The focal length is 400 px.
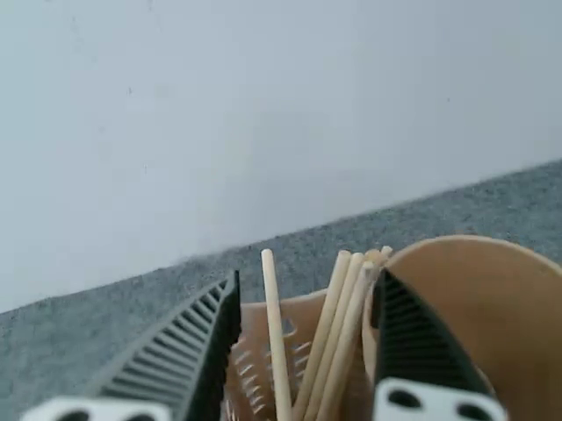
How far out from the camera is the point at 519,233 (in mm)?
312

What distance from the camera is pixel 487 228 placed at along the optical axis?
0.314m

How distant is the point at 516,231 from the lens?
31.2 centimetres

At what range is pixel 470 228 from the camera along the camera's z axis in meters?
0.313
